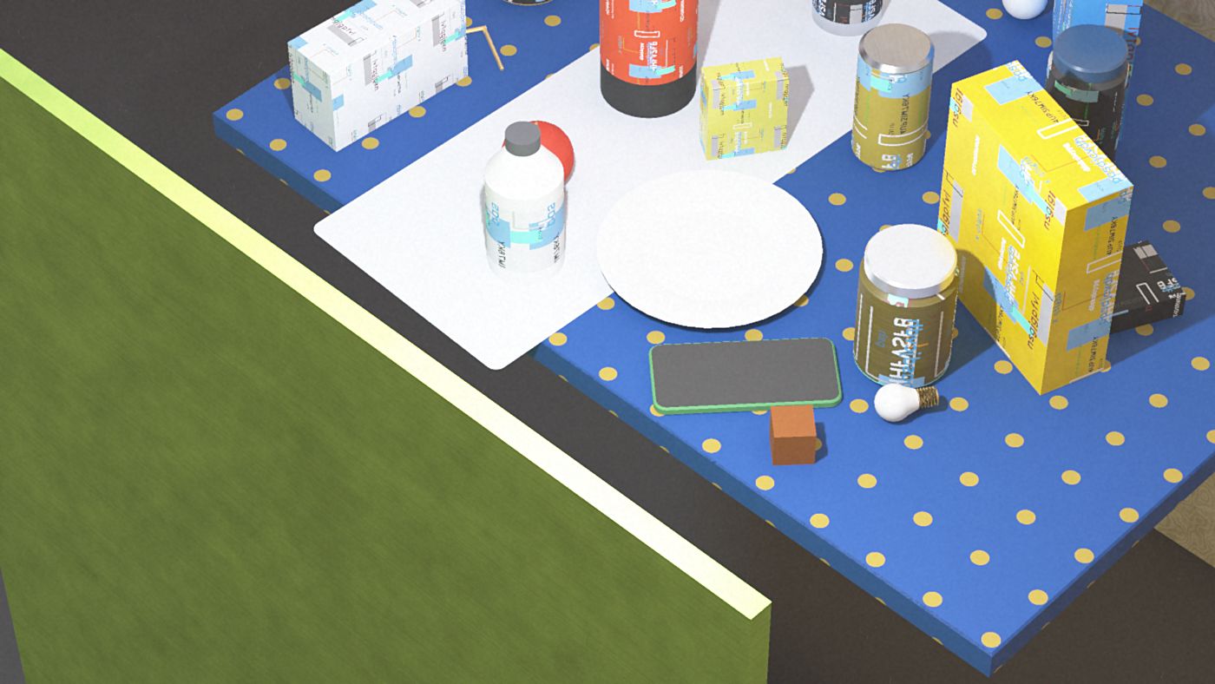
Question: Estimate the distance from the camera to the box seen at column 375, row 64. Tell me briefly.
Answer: I'd say 2.80 m.

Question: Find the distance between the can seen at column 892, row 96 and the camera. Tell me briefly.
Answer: I'd estimate 2.74 m.

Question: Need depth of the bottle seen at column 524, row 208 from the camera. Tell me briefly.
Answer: About 2.64 m from the camera.

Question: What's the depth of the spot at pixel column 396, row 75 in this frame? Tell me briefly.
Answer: Close to 2.83 m.

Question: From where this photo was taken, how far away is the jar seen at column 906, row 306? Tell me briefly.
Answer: It's roughly 2.55 m from the lens.

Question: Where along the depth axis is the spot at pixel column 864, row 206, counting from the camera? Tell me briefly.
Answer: It's 2.78 m away.

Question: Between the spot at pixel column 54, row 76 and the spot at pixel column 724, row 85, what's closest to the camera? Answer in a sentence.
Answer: The closer one is the spot at pixel column 724, row 85.

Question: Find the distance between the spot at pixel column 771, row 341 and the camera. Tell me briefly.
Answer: Estimated at 2.65 m.

